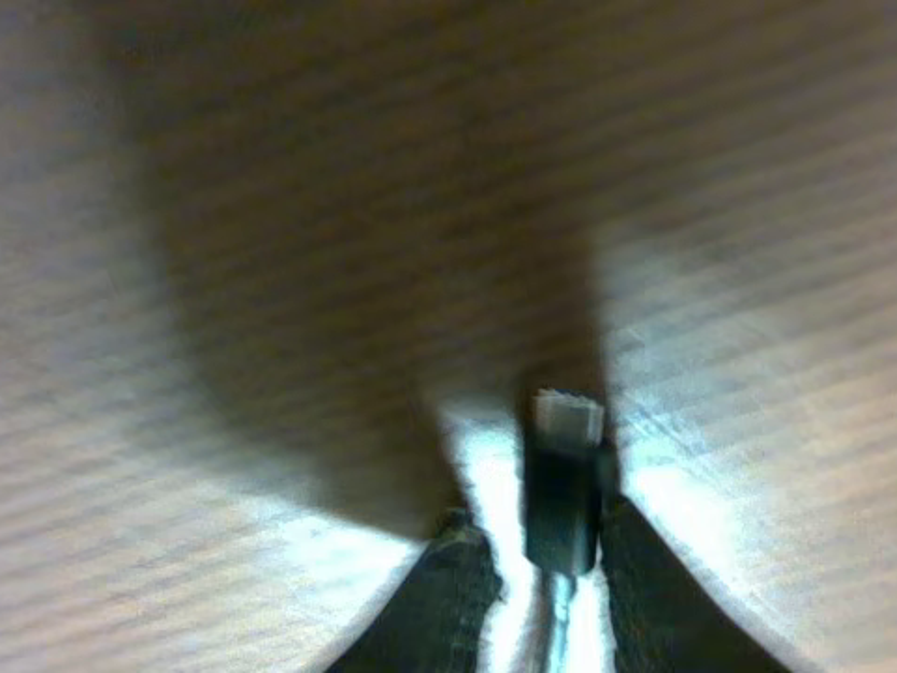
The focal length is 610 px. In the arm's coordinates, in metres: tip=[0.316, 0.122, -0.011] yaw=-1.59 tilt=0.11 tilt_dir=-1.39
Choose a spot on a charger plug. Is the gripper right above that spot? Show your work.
Charger plug: at (565, 464)
Going straight down, the gripper lands at: (518, 556)
Error right in the image ≈ 0.007 m
Error up in the image ≈ 0.019 m
Image right, in the arm's axes = (cos(yaw), sin(yaw)) = (cos(-1.59), sin(-1.59)) = (-0.019, -1.000)
Image up, in the arm's axes = (-sin(yaw), cos(yaw)) = (1.000, -0.019)
Move = error right × image right + error up × image up = 0.007 × (-0.019, -1.000) + 0.019 × (1.000, -0.019) = (0.019, -0.007) m
Goal = tip + move = (0.316, 0.122) + (0.019, -0.007) = (0.335, 0.115) m
Length of the move = √(0.019² + (-0.007)²) = 0.02025 m
Lined up (within 0.02 m)? 0.02025 ≥ 0.02, so no
